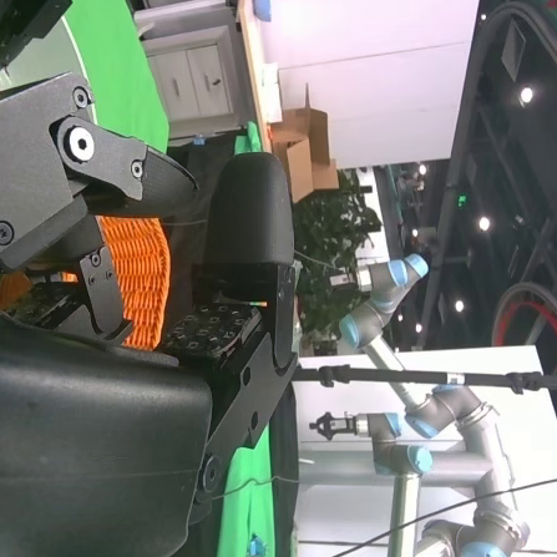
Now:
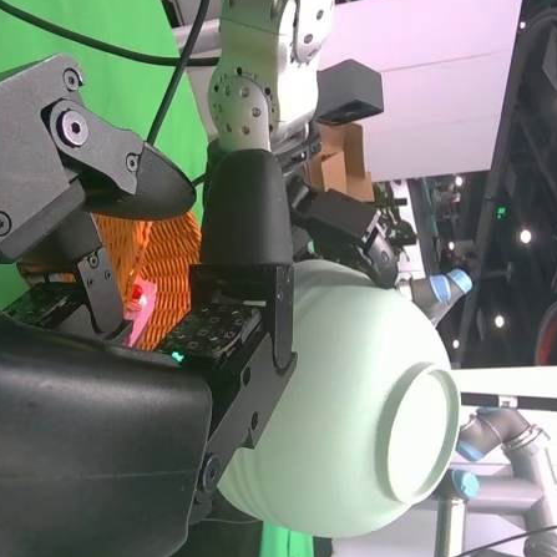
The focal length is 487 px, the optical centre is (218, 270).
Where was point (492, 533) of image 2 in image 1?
[444, 503]
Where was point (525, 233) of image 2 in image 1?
[483, 221]
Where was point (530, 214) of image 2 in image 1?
[488, 202]
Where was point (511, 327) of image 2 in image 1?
[470, 311]
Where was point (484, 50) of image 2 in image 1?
[444, 40]
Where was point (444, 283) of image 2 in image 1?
[401, 267]
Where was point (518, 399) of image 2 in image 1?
[465, 376]
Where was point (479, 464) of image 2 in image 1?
[434, 440]
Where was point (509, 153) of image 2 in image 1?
[469, 143]
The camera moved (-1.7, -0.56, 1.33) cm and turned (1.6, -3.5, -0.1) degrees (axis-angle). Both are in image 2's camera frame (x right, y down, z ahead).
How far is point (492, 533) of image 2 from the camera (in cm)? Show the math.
In image 1: (444, 503)
Lens distortion: small
Corrected for the turn = (444, 503) rotated by (-1.6, 3.5, 0.1) degrees = (484, 528)
Disparity in x = 484 − 492 = -8 px, too small to triangulate
Estimated depth ≈ 149.9 cm
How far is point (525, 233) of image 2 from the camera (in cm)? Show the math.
In image 1: (483, 221)
Lens distortion: small
Corrected for the turn = (483, 221) rotated by (-1.6, 3.5, 0.1) degrees = (522, 234)
Disparity in x = 522 − 525 = -3 px, too small to triangulate
Estimated depth ≈ 469.4 cm
